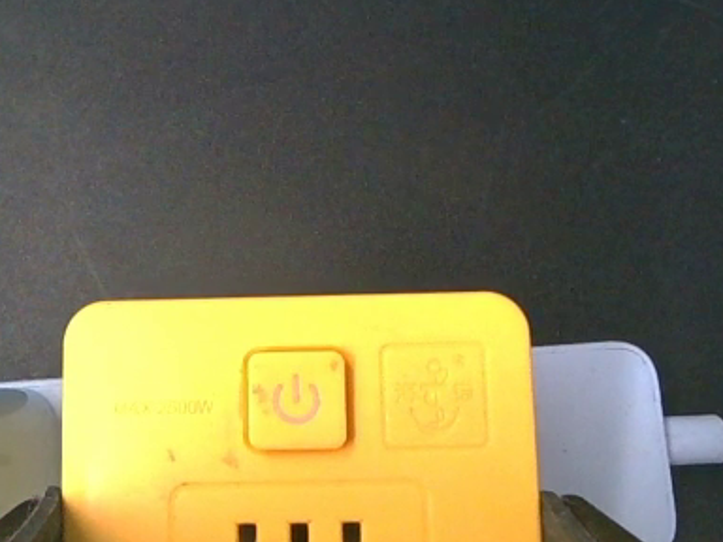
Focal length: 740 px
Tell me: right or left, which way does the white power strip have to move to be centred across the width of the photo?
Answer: Left
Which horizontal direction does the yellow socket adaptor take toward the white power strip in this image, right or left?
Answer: Right
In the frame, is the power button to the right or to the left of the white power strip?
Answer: Left
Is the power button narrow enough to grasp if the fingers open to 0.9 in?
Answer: Yes
